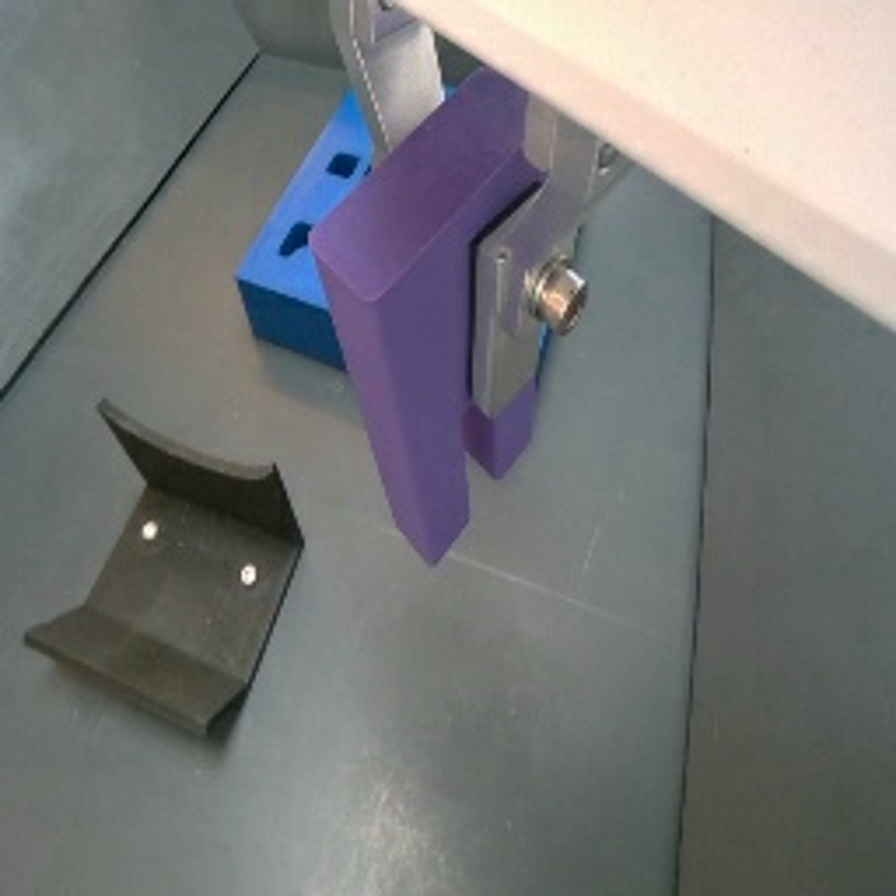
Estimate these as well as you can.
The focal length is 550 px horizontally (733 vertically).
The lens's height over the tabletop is 329 mm.
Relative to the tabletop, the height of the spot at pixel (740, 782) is 30 mm.
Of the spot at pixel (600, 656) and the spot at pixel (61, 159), the spot at pixel (600, 656) is lower.
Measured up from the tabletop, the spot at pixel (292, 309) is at 39 mm.
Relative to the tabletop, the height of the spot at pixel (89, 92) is 58 mm.
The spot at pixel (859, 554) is 73 mm above the tabletop.
